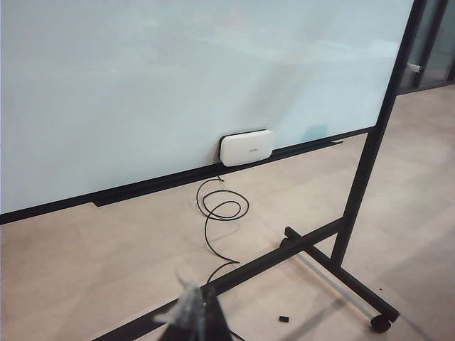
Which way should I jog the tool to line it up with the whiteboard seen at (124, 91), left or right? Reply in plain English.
From what I can see, left.
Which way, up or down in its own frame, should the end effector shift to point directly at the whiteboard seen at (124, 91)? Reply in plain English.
You'd move down.
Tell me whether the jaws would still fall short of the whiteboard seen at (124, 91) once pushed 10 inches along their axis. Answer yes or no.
yes
